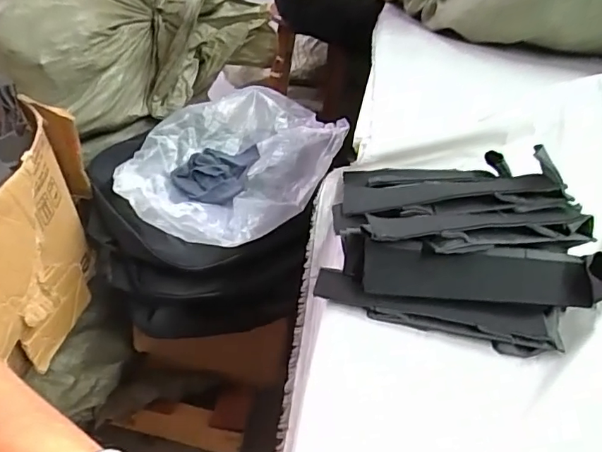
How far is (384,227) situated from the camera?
44.5 centimetres

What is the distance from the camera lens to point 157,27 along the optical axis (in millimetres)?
1174

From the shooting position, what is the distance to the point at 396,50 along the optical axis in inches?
37.76

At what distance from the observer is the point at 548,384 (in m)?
0.382

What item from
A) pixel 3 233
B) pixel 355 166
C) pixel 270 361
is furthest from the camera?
pixel 270 361

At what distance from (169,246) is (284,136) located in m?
0.321

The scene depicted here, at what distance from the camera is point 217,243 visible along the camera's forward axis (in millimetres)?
837

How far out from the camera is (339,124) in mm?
961

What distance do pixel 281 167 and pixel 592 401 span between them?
708 millimetres

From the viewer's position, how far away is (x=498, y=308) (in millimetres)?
423

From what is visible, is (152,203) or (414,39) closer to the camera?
(152,203)

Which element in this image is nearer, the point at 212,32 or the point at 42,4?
the point at 42,4

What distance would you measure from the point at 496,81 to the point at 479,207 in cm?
57.1

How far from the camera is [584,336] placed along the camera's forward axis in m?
0.414

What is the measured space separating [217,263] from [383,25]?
568 millimetres

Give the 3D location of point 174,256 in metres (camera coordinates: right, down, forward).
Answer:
(-0.203, 0.049, 0.848)

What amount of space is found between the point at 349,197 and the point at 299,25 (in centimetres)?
119.0

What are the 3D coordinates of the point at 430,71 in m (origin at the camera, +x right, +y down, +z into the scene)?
(0.235, -0.279, 0.956)

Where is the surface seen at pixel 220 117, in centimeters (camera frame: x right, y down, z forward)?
(-16.1, -21.7, 105.8)

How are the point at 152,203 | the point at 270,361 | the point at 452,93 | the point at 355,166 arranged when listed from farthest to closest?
the point at 270,361 > the point at 452,93 > the point at 152,203 > the point at 355,166

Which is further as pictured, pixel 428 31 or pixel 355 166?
pixel 428 31

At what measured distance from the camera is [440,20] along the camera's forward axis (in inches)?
40.09

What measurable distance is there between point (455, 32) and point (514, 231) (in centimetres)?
70.1
